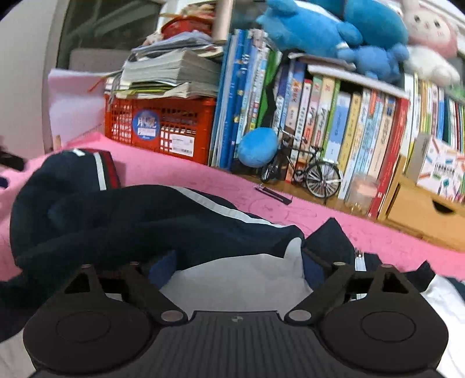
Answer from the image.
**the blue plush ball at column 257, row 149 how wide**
about 6.3 centimetres

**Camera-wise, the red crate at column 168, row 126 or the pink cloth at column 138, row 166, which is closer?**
the pink cloth

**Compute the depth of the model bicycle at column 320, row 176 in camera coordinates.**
about 36.9 centimetres

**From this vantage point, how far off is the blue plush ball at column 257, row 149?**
about 36.2 centimetres

